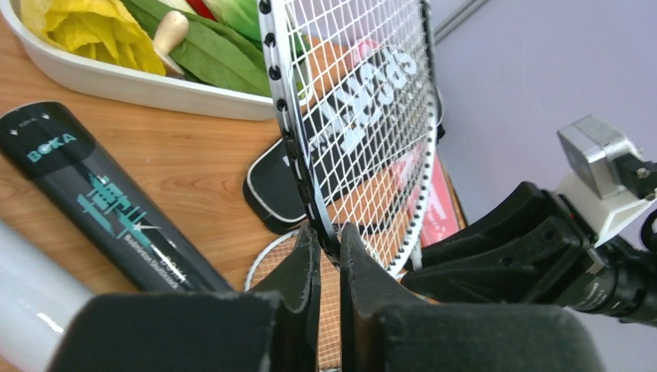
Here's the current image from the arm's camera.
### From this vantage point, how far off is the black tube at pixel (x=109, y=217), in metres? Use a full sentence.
The black tube at pixel (x=109, y=217) is at a depth of 0.290 meters.

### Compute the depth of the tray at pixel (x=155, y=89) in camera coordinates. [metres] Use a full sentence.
The camera sees the tray at pixel (x=155, y=89) at a depth of 0.374 meters.

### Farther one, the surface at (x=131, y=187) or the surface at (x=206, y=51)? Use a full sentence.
Ranking the surface at (x=131, y=187) and the surface at (x=206, y=51) by depth, the farther comes out as the surface at (x=206, y=51).

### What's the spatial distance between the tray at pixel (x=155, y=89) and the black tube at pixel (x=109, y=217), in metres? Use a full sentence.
The distance from the tray at pixel (x=155, y=89) to the black tube at pixel (x=109, y=217) is 0.161 meters.

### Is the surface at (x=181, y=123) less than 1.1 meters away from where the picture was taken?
Yes

